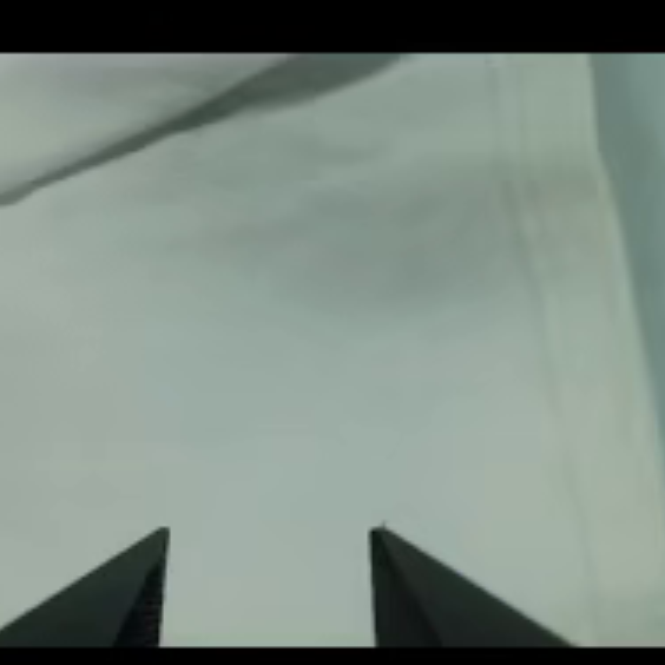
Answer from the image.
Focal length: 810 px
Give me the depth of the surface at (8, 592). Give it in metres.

0.347m

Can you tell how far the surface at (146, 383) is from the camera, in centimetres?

28.9cm

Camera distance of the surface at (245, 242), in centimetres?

25.9cm

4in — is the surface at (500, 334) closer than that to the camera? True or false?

False

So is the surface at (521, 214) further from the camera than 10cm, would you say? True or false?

True

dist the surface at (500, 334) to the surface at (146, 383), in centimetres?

12.9cm

